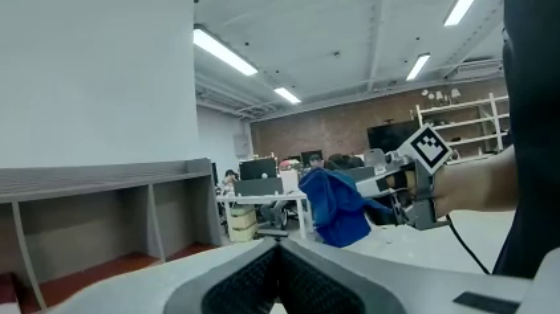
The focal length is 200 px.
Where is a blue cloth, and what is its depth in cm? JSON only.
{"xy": [332, 192], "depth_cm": 28.2}
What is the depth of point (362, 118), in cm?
433.7
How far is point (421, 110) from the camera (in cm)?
399.7
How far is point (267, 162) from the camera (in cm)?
296.0
